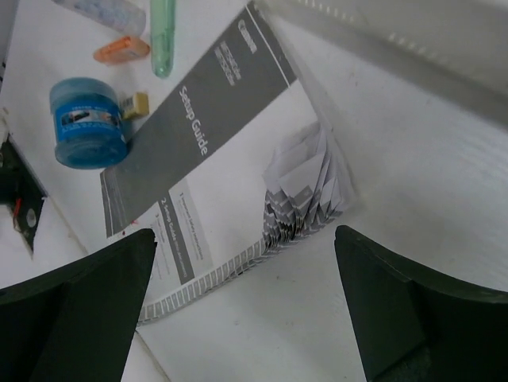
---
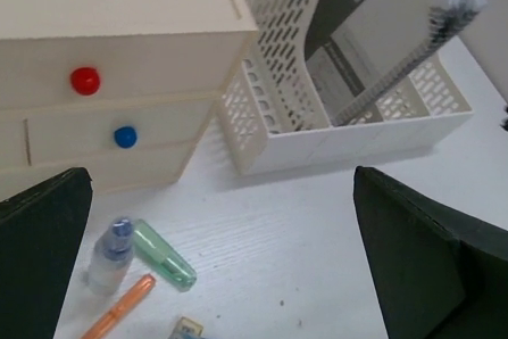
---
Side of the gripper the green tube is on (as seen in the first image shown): left
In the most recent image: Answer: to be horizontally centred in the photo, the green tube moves right.
